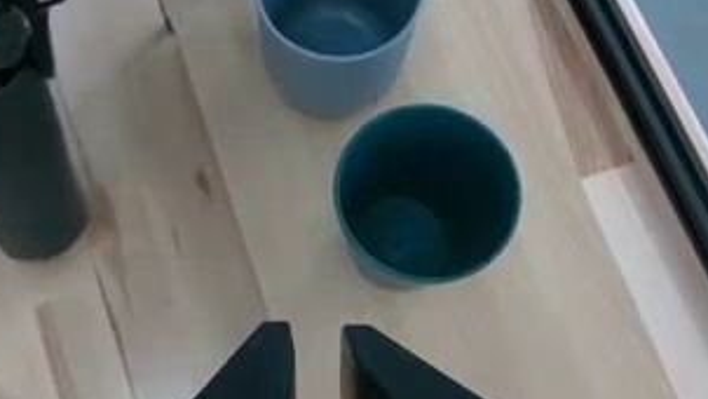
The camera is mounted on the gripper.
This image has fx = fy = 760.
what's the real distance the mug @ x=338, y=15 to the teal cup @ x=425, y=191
I'd say 0.126 metres.

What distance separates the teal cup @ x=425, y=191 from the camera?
Estimated at 0.436 metres.

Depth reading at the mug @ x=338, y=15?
It's about 0.477 metres away.

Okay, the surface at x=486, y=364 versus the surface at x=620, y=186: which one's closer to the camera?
The surface at x=486, y=364, I think.

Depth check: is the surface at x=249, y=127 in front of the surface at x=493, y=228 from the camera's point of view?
no

